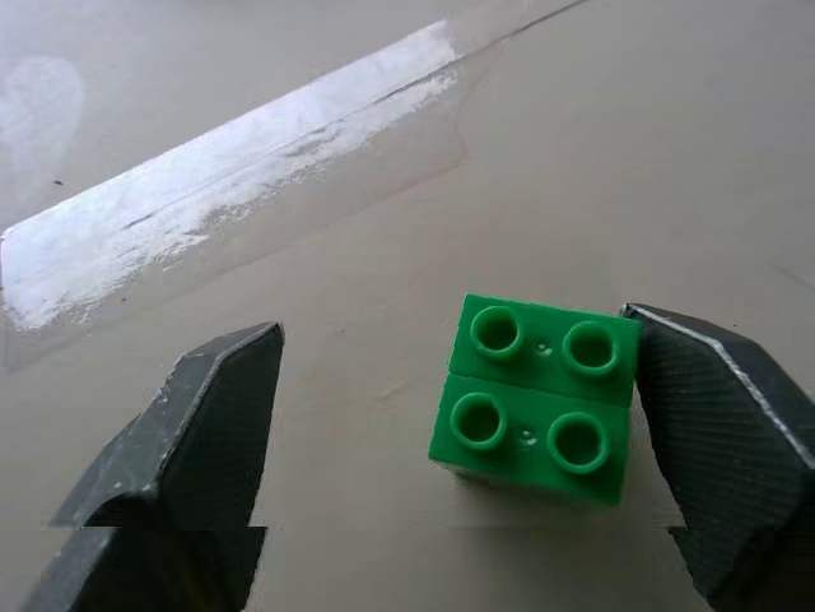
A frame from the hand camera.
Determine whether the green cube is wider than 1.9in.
No

